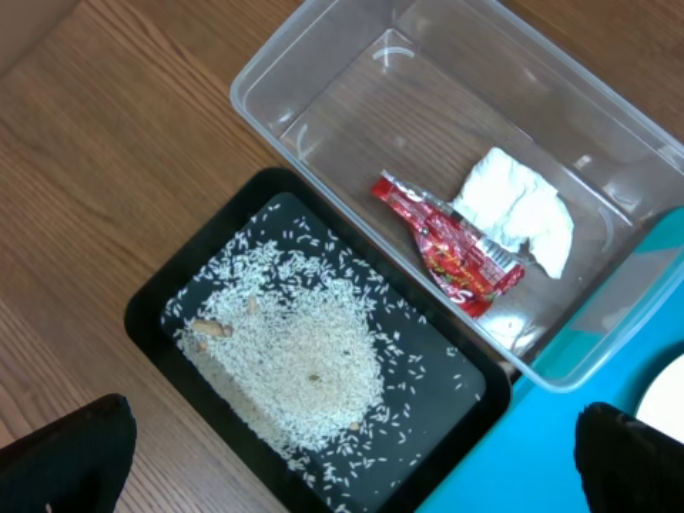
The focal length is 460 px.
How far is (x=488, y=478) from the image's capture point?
14.56 inches

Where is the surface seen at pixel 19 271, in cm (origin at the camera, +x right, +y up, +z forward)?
(-30.2, -1.4, 44.0)

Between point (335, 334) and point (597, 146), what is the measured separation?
260 millimetres

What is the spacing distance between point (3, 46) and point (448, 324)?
50.3 cm

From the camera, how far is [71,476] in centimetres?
7.7

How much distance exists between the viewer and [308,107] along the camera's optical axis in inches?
16.95

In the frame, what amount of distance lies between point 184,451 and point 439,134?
1.174 ft

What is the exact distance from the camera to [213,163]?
438 millimetres

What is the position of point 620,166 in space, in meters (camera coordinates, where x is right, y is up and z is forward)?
(0.216, 0.070, 0.350)

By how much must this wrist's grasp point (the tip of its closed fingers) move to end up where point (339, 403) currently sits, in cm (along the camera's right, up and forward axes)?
(-0.4, -9.0, 29.4)

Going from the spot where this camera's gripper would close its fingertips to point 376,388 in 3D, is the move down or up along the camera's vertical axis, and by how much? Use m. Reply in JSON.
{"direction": "down", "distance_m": 0.077}

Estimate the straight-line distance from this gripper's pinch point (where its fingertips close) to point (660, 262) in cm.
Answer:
30.5

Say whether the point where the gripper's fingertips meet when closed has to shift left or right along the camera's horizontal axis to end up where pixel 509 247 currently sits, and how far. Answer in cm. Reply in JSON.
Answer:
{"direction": "right", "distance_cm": 13.0}

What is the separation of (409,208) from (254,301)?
0.157m

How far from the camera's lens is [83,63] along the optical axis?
1.541 feet

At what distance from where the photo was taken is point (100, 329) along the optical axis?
0.423 meters

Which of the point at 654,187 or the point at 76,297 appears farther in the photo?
the point at 76,297

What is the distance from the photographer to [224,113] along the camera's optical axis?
17.55 inches

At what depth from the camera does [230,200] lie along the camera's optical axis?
0.406 m

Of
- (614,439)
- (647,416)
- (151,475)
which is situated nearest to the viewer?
(614,439)

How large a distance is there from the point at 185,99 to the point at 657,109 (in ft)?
1.445

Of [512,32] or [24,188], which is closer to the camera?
[512,32]

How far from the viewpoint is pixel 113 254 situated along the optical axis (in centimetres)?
43.4

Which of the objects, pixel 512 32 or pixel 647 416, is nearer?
pixel 512 32

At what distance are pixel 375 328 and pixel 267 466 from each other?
146mm

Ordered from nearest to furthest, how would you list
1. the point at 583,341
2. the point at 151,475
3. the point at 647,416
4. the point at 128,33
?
the point at 583,341, the point at 647,416, the point at 151,475, the point at 128,33

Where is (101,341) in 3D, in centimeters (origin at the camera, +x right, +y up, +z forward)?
(-21.6, -7.6, 42.2)
